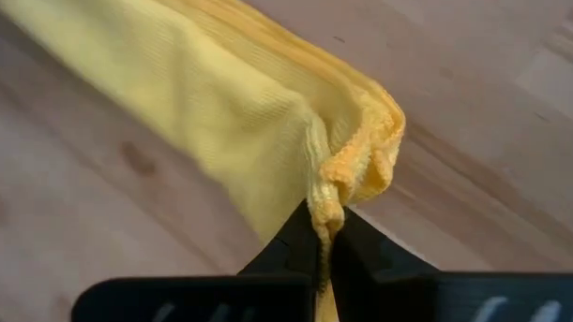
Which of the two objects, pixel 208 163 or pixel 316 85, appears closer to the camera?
pixel 316 85

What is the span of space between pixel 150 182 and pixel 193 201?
0.034m

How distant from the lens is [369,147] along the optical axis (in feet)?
0.359

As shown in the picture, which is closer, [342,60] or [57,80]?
[342,60]

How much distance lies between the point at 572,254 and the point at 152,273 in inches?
9.44

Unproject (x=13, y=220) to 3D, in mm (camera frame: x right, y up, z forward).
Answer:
(-226, -49, 254)

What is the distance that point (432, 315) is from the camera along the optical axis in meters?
0.037

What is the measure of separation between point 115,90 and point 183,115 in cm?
4.9

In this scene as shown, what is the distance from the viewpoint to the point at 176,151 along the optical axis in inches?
7.39

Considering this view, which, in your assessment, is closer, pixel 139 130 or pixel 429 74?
pixel 429 74

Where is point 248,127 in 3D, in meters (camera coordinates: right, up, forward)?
(-0.018, 0.016, 0.149)

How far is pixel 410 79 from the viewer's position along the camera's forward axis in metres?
0.138

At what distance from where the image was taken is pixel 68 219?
9.15 inches

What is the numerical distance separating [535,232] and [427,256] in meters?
0.048

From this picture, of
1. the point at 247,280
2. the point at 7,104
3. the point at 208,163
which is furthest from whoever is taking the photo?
the point at 7,104

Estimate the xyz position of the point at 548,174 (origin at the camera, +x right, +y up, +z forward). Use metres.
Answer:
(0.113, -0.006, 0.127)

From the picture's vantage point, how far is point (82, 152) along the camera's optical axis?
214 mm

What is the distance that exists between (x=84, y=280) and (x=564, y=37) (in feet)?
1.078

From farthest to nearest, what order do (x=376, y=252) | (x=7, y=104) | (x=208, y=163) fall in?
(x=7, y=104) → (x=208, y=163) → (x=376, y=252)

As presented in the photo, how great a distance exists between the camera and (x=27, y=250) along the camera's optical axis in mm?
256

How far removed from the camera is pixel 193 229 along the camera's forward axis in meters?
0.195

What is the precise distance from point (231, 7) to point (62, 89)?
0.140 meters

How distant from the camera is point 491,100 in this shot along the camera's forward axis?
12.9cm
